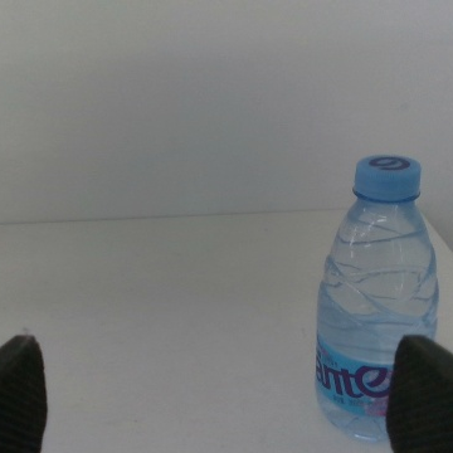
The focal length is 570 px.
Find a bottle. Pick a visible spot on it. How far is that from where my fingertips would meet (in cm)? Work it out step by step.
Where the fingertips would meet: pixel (219, 377), depth ≈ 11.9 cm
Bottle: pixel (379, 288), depth ≈ 28.9 cm
Ahead = object depth − fingertip depth = 28.9 − 11.9 = 17.0 cm
Right of the fingertips ≈ 9.1 cm
Down from the fingertips ≈ 0.0 cm
Total distance = √(ahead² + right² + down²) = √(17.0² + 9.1² + 0.0²) = 19.3 cm
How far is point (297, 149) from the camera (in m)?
0.612
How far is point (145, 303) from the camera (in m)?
0.479
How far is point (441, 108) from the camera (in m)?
0.586
